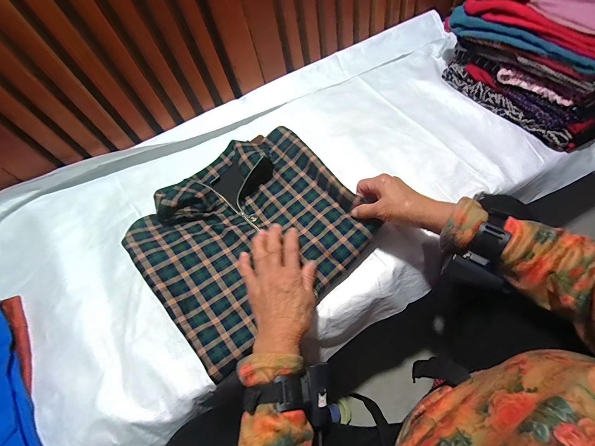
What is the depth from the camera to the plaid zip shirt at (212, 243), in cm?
45.6
